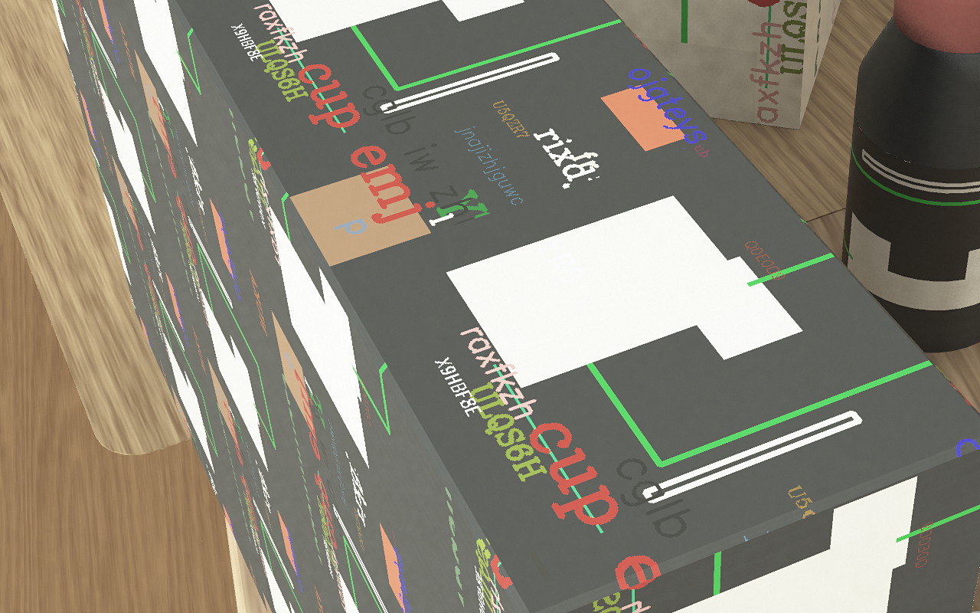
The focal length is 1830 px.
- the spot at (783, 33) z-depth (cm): 52
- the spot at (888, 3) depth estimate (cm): 58
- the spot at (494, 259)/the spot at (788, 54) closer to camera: spot at (494, 259)
